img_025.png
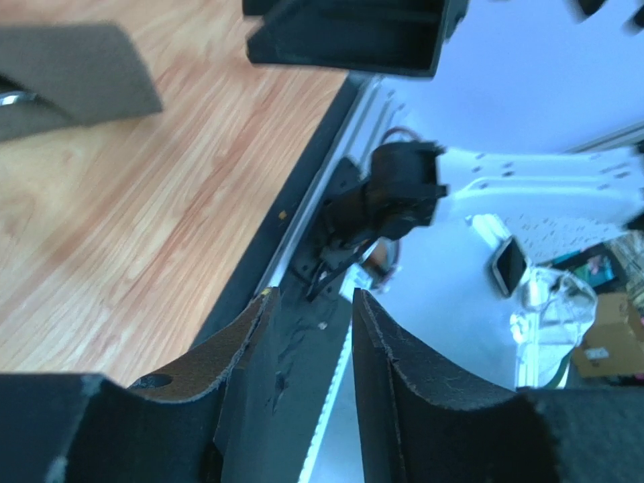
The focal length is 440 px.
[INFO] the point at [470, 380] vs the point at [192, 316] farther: the point at [192, 316]
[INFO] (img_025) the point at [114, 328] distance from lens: 33.3 cm
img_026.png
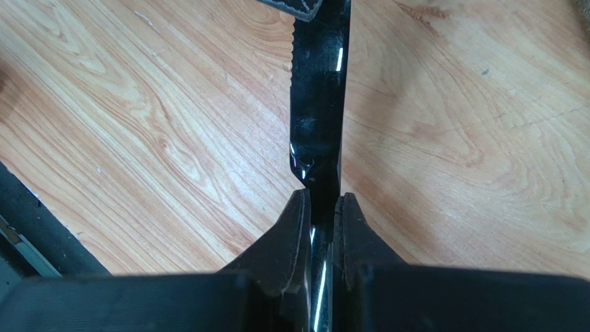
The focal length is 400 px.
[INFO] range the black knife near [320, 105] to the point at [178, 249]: 12.3 cm
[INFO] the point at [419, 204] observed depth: 17.7 cm
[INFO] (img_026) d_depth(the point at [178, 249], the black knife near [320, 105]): 8.0 cm
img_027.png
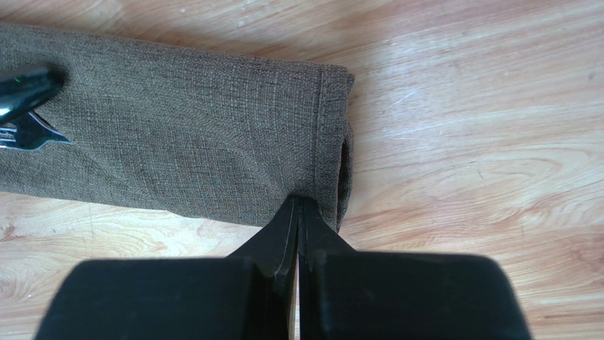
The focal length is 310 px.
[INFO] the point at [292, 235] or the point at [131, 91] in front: the point at [292, 235]
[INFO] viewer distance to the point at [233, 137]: 12.5 cm
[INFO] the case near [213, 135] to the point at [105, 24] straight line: 6.7 cm
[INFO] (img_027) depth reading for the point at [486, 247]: 15.8 cm
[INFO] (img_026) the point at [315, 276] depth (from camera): 11.3 cm
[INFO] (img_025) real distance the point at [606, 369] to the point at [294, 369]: 337.9 cm
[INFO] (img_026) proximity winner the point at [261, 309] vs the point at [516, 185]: the point at [261, 309]
